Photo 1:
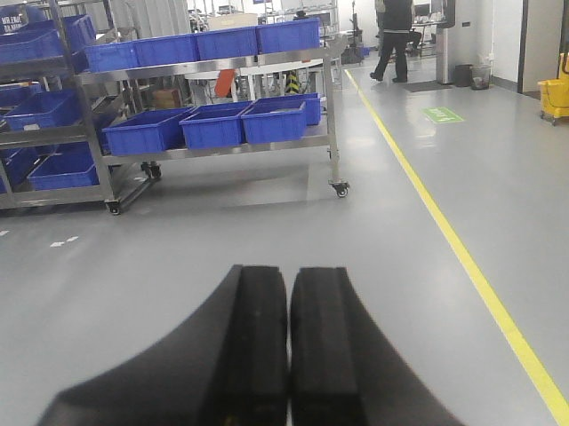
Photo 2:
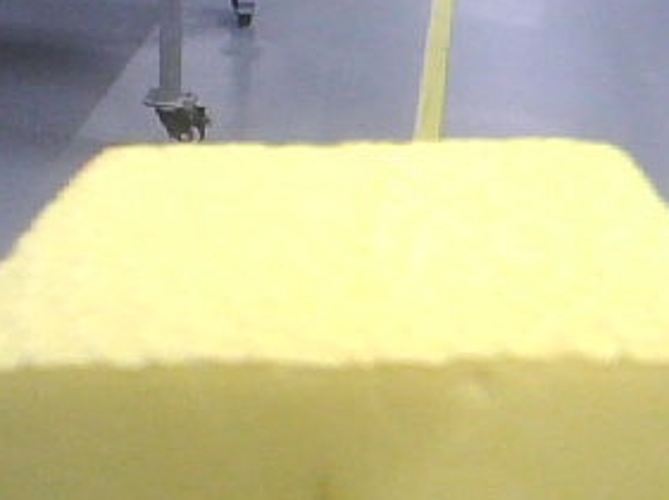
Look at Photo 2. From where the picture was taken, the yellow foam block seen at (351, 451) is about 0.07m away.
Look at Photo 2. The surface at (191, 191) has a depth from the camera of 0.09m.
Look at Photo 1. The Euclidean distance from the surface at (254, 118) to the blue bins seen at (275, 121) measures 0.12m.
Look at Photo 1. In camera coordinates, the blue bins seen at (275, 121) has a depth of 2.45m.
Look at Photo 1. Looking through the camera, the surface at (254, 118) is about 2.45m away.
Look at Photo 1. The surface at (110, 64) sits 2.57m from the camera.
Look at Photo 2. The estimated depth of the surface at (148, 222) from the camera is 0.09m.
